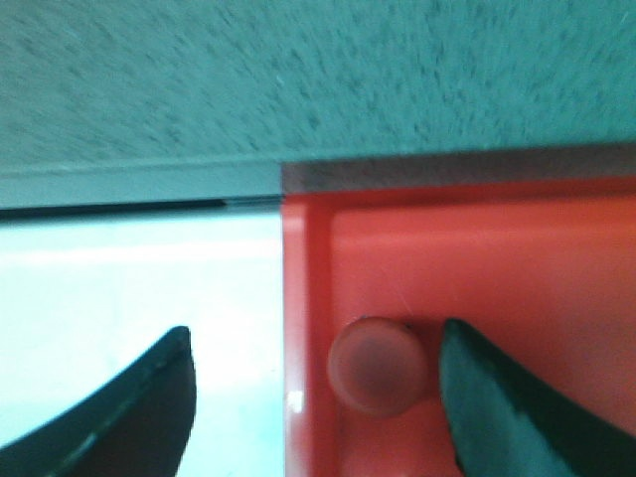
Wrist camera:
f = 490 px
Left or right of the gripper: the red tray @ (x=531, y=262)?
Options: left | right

right

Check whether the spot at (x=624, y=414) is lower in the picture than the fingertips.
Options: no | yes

yes

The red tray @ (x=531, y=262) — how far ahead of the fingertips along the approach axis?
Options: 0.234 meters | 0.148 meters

0.148 meters

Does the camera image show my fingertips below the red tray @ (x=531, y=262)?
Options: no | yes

yes

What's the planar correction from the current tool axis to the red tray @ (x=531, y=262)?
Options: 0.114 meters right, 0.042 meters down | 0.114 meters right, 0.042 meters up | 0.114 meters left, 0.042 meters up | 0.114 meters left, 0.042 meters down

0.114 meters right, 0.042 meters down

